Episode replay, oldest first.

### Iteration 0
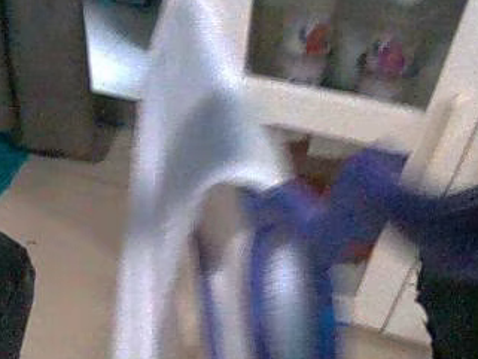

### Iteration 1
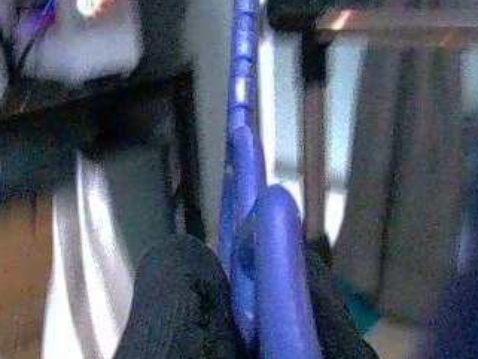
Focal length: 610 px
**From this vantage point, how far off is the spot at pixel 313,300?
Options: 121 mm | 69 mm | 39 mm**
69 mm

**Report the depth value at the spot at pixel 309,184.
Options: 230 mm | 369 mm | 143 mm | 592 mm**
592 mm

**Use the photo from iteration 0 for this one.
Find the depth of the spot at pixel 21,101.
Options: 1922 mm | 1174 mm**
1174 mm

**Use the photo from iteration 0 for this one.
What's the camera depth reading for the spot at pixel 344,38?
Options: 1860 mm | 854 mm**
854 mm

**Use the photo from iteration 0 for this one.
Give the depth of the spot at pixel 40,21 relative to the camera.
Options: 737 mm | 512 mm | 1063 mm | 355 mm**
1063 mm

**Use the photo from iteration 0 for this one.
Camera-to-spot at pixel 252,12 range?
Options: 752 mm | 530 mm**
752 mm

